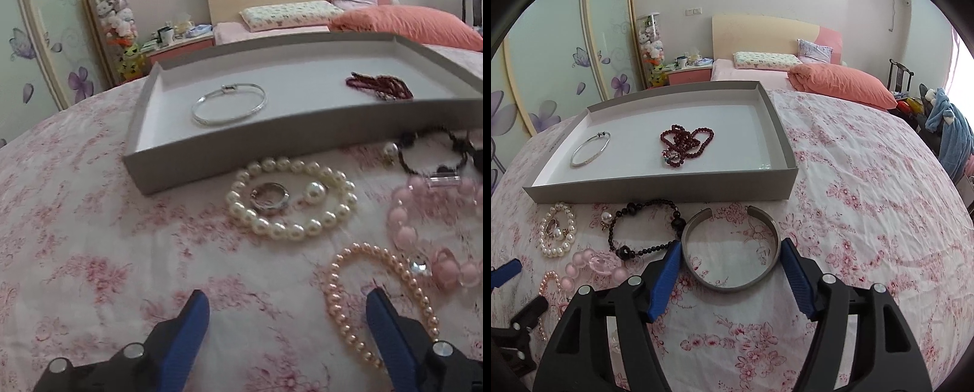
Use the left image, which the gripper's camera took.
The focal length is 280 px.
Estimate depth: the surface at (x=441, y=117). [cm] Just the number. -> 17
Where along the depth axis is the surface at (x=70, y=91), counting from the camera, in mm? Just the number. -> 1349
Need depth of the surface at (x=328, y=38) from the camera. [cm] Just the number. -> 31
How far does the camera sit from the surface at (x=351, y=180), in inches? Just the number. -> 6
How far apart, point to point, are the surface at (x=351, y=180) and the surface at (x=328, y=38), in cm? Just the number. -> 25
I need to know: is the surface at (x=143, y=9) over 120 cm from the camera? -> yes
